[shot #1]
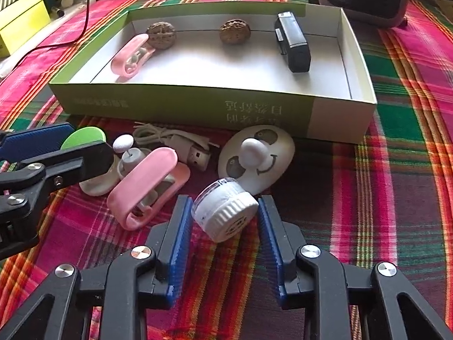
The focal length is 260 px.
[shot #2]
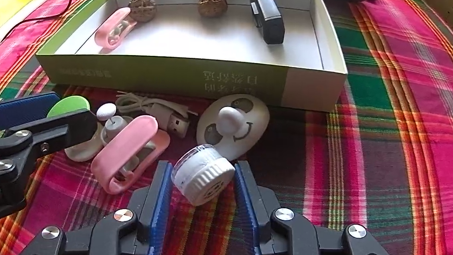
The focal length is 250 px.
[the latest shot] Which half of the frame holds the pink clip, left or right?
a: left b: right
a: left

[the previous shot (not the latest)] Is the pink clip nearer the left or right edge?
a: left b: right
a: left

